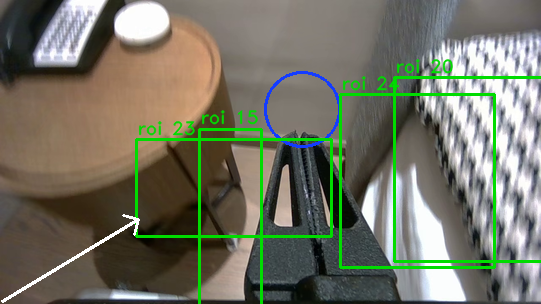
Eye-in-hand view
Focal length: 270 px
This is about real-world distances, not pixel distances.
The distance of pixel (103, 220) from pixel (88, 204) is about 0.04 metres.
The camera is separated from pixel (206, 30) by 0.60 metres.
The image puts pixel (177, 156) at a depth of 0.39 metres.
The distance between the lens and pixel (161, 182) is 0.39 metres.
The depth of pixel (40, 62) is 0.45 metres.
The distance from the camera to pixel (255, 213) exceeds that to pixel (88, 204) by 0.56 metres.
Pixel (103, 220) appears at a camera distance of 0.39 metres.
